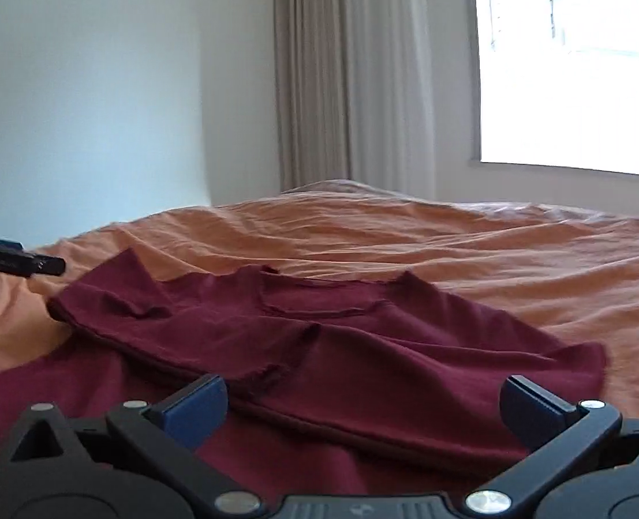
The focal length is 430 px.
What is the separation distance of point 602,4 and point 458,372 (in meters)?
3.388

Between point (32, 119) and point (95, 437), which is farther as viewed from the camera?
point (32, 119)

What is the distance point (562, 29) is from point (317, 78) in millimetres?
1845

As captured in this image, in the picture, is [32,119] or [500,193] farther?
[500,193]

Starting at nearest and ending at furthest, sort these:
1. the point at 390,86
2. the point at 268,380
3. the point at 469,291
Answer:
the point at 268,380, the point at 469,291, the point at 390,86

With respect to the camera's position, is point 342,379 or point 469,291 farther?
point 469,291

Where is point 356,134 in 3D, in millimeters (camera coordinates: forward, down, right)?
(2774, -838, 235)

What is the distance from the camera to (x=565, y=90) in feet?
8.173

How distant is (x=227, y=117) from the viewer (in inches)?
99.46

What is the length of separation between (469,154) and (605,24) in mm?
1566

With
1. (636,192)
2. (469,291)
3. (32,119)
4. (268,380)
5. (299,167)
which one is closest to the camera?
(268,380)

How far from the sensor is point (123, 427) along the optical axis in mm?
78

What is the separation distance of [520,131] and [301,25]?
170.8 cm

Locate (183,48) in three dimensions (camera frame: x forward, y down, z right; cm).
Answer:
(213.0, -118.9, -78.9)

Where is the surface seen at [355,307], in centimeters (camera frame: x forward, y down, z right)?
(38.9, 4.4, 3.2)

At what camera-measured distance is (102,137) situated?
5.911ft

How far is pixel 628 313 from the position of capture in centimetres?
34.0

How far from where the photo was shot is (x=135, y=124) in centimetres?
195.6

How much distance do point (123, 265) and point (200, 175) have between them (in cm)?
204.0

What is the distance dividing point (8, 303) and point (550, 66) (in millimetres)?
3246

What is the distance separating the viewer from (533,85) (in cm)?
259.2

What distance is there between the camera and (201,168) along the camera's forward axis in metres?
2.403

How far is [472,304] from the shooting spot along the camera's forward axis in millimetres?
371
